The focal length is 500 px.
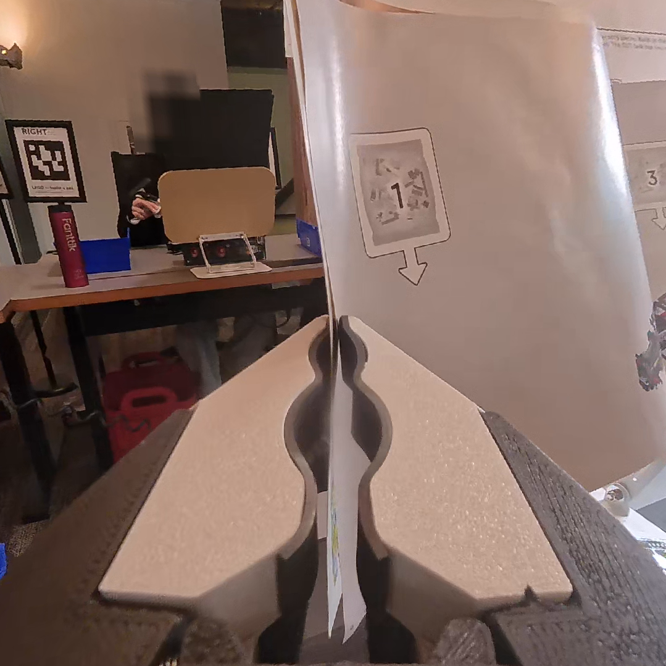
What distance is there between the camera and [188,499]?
0.076 m

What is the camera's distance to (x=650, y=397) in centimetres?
20.2

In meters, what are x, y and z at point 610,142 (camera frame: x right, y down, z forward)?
(0.115, -0.077, 0.209)

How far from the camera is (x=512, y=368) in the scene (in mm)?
182

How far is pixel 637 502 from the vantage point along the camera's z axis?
46.1 centimetres

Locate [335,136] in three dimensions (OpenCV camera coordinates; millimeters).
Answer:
(1, -59, 157)

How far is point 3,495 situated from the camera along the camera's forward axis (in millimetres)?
1701

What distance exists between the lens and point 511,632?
0.189ft

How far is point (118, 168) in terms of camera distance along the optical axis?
2315 mm

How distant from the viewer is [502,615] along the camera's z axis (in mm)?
60

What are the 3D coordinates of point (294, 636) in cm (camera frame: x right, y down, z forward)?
(-2.5, 20.3, 31.7)

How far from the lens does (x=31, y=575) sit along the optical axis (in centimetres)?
6.5
